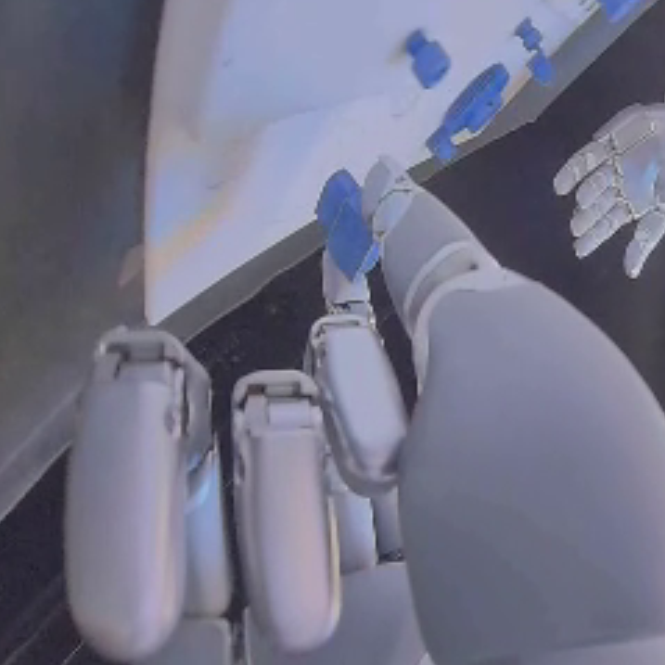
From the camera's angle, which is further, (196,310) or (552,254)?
(552,254)

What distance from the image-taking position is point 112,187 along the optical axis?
10.0 cm

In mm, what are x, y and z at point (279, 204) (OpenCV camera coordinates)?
(-30, -54, 201)

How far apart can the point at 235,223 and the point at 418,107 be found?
0.399 feet

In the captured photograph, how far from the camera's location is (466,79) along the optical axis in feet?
0.708

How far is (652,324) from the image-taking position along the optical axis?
863 mm

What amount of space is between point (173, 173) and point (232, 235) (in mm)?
76

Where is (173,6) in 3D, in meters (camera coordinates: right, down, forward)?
(-0.037, -0.053, 0.067)

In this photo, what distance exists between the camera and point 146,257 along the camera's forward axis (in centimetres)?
14.0

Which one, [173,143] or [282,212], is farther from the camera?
[282,212]

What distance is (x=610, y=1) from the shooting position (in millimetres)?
83

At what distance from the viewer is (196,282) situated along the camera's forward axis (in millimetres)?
196

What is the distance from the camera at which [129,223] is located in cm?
11.9

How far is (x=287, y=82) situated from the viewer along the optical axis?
91 mm

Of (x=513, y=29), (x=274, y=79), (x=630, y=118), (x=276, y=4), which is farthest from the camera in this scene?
(x=630, y=118)

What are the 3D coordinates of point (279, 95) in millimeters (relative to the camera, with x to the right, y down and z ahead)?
(-16, -49, 94)

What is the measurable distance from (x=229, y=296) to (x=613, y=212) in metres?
0.342

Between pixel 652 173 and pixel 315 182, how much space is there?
29.6 cm

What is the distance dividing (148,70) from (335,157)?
131 millimetres

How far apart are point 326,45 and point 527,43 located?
18.4 centimetres

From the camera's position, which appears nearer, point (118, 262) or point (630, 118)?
point (118, 262)

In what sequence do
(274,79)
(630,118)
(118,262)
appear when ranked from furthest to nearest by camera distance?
1. (630,118)
2. (118,262)
3. (274,79)

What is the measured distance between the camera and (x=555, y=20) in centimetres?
21.9
